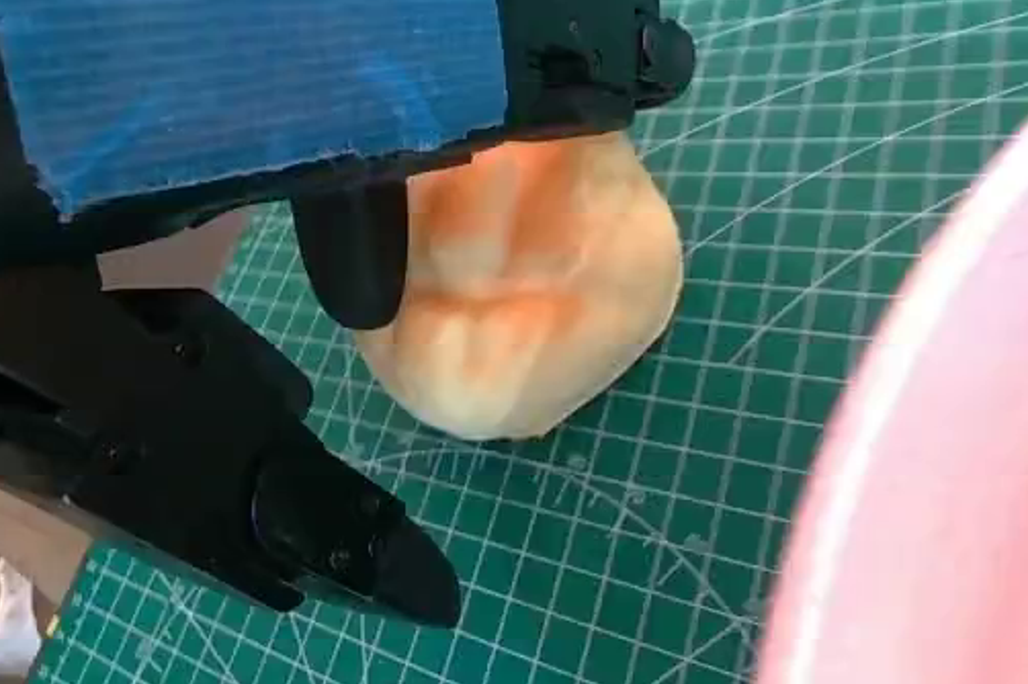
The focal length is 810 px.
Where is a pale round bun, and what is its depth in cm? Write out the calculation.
Position in the image: (527, 289)
Opposite edges: (373, 370), (662, 194)
Size in pixels = √((662 - 373)² + (370 - 194)²) = 338 px
Real size ≈ 6.8 cm
Depth = focal length × real size / size in pixels = 810 × 6.8 / 338 = 16.3 cm
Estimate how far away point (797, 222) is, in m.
0.181
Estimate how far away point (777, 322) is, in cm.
17.2
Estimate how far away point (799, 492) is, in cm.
15.4
